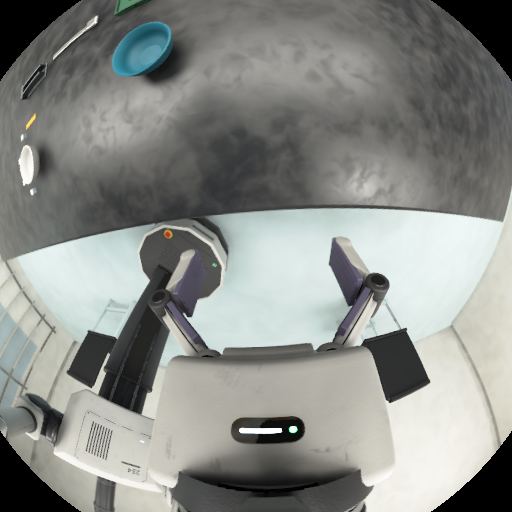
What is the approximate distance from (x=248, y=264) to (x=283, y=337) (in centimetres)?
103.2

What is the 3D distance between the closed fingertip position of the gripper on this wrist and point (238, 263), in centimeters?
119.0

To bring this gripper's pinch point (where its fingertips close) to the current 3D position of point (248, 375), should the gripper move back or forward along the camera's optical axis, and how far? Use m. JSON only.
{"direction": "back", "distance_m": 0.089}

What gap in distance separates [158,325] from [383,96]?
105.5 centimetres

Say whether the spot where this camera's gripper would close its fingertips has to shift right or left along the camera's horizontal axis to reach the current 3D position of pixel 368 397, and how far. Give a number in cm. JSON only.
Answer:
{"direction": "right", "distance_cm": 2.4}

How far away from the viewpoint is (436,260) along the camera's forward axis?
1.302 meters

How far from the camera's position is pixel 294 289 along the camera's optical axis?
1457 mm

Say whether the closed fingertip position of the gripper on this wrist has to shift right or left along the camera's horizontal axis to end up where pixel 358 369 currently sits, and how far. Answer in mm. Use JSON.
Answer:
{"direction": "right", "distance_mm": 23}

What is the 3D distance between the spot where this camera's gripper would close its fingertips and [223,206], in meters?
0.146

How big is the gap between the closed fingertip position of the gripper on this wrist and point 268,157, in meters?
0.149

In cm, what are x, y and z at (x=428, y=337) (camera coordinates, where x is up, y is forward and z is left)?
(-157.6, 226.1, -333.5)

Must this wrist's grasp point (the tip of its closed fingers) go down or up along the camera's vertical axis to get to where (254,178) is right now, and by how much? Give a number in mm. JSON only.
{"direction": "up", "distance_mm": 102}

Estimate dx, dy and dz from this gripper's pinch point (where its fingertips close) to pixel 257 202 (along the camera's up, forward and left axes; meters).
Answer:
(0.074, 0.114, 0.005)

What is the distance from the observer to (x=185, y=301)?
10.4 cm

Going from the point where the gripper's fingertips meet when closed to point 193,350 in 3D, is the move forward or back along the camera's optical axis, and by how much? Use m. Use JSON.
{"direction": "back", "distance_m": 0.061}

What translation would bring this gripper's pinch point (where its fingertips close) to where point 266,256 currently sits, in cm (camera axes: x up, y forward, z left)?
(-0.3, 114.7, -6.5)

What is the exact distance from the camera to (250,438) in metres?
0.031

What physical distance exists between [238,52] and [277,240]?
3.625ft

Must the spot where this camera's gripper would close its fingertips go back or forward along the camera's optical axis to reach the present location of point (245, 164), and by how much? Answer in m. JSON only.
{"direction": "forward", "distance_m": 0.085}

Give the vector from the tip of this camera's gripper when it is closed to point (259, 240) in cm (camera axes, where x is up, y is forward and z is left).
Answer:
(10.1, 107.9, -1.5)
